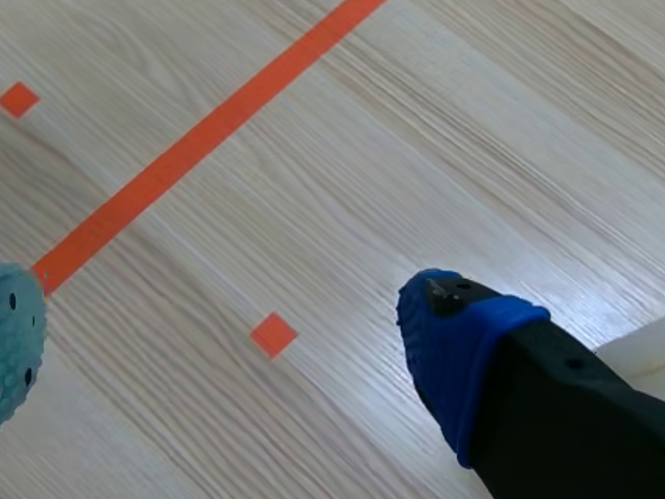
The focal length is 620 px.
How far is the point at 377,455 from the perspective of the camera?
325 millimetres

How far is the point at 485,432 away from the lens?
4.13 inches

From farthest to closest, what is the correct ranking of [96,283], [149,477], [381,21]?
[381,21] → [96,283] → [149,477]

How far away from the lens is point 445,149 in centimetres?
40.2

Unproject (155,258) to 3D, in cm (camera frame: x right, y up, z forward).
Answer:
(-10.2, -0.5, 34.7)

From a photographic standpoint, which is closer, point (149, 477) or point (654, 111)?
point (149, 477)

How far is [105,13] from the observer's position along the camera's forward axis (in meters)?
0.406

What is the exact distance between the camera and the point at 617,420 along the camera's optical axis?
0.077m

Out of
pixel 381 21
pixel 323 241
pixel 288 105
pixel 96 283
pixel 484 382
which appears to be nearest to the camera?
pixel 484 382

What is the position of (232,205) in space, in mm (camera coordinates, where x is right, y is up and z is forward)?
(-61, 26, 367)

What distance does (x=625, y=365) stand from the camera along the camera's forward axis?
32.1 cm

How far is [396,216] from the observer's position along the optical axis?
379 millimetres

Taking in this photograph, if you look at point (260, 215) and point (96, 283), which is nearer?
point (96, 283)

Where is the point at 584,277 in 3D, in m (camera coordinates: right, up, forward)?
(0.151, -0.017, 0.382)

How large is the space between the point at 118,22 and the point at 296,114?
0.138 metres

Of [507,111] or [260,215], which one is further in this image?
[507,111]

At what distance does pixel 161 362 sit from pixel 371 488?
131 millimetres

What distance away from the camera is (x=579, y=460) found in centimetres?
8.3

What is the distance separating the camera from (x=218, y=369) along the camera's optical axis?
329 mm

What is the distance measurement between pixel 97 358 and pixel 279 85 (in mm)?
207

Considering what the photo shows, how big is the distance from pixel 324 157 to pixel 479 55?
0.137 m

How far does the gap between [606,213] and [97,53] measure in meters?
0.342

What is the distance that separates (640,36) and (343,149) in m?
0.239
